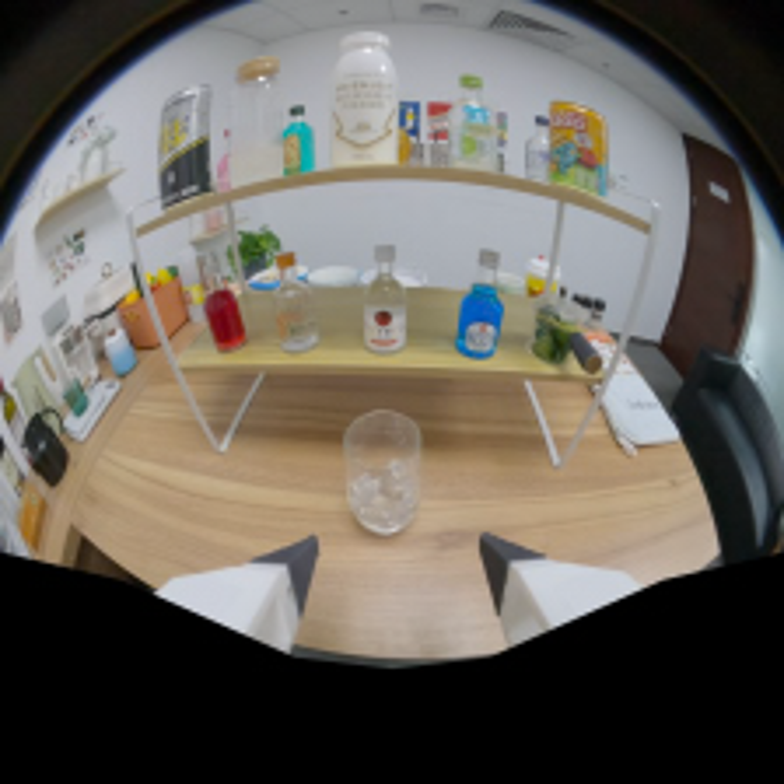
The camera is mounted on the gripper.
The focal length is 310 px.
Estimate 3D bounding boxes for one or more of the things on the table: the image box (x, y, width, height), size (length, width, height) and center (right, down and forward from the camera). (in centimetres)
1. clear glass cup: [343, 410, 77, 126], [6.9, 6.2, 13.5], [-0.8, 9.1, 27.8] cm

